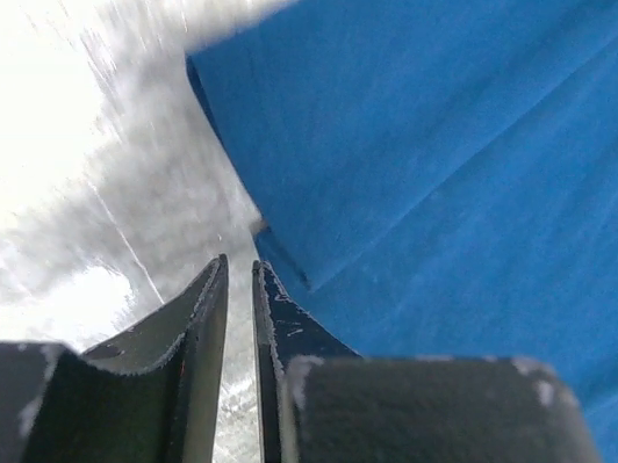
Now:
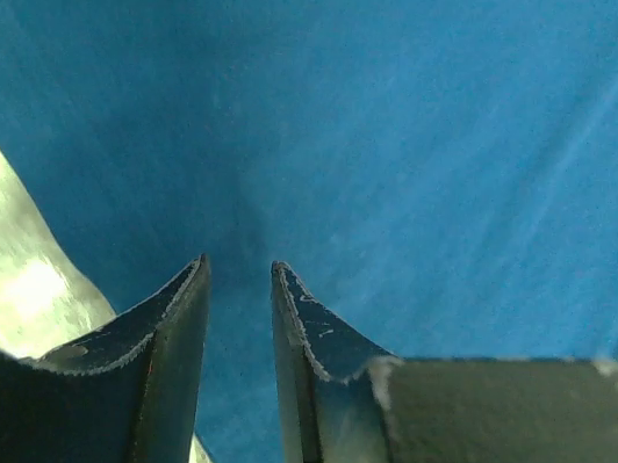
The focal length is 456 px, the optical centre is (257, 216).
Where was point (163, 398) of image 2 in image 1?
on the gripper
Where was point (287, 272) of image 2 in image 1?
on the gripper
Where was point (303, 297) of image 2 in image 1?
on the gripper
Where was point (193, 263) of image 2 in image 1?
on the gripper
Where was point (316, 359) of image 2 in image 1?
on the gripper
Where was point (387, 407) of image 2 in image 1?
on the gripper
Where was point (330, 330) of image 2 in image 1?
on the gripper
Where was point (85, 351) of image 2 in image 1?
on the gripper
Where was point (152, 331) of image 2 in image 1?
on the gripper
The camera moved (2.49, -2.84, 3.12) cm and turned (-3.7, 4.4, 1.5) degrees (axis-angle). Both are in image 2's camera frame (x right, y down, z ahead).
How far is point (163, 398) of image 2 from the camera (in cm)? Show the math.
Same point in image 1: it moves with the camera, so can't triangulate
Depth: about 8.2 cm
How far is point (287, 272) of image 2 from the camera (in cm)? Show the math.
Same point in image 1: it moves with the camera, so can't triangulate
Depth: about 13.1 cm
